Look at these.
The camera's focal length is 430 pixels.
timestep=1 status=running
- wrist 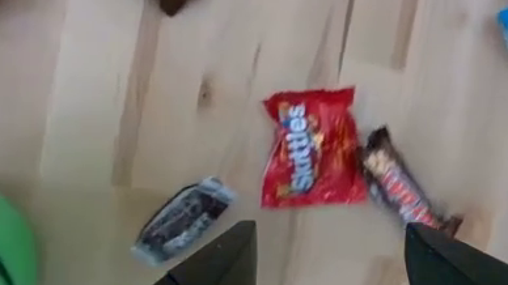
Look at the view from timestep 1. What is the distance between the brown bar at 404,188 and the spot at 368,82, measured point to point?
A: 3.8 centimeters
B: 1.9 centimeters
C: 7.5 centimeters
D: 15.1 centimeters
C
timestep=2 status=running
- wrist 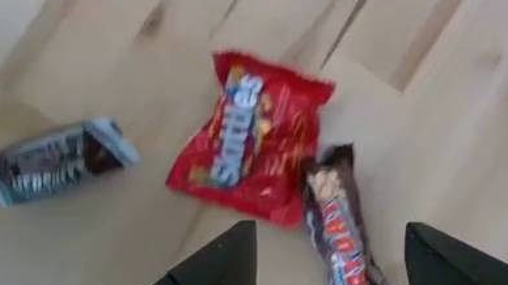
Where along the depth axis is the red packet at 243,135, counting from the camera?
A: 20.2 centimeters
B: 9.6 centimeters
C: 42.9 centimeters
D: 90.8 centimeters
A
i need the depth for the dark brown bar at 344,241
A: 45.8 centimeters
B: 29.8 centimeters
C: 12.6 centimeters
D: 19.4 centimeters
D
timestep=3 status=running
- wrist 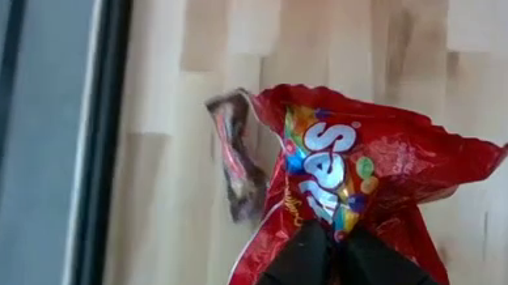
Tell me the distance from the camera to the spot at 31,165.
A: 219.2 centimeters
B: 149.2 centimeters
B
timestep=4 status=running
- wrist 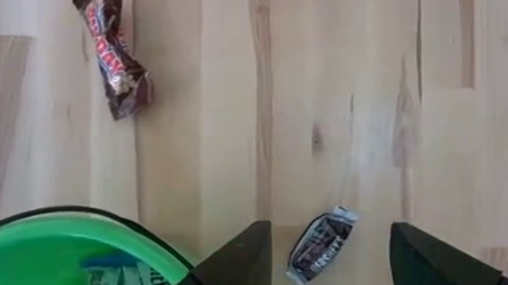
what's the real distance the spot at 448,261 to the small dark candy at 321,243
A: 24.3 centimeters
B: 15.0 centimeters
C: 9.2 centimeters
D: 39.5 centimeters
A
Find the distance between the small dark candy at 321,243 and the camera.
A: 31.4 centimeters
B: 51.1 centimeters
A
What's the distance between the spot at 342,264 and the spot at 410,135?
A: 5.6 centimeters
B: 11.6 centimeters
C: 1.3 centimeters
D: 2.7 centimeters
B
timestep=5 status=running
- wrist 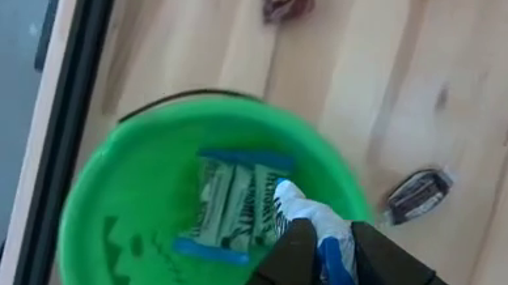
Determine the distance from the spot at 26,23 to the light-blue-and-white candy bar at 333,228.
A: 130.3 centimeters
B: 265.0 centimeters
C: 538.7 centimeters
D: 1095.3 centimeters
A
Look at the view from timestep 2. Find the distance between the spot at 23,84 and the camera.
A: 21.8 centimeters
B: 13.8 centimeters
A
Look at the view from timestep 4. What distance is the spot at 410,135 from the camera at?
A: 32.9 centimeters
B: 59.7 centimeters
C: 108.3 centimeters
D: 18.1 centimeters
A
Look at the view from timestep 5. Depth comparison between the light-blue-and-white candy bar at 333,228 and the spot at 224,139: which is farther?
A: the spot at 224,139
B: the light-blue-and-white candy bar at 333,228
A
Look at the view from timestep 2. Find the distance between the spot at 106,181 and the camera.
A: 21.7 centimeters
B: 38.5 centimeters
A
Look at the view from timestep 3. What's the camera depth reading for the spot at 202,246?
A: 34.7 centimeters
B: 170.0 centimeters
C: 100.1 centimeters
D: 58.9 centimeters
A
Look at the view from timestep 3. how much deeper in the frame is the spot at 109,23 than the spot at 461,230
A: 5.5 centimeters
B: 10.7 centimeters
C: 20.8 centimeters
B
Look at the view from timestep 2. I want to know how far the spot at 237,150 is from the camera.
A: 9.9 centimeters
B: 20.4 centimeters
B
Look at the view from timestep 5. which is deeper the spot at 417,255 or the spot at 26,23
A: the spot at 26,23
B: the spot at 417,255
A
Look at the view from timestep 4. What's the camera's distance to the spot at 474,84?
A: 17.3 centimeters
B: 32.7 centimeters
B
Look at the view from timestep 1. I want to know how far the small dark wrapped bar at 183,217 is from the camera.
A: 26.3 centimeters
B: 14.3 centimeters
A
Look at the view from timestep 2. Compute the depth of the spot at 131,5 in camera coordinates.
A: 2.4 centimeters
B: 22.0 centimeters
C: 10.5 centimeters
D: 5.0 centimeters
B
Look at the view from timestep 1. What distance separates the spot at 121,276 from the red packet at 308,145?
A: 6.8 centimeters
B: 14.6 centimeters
B
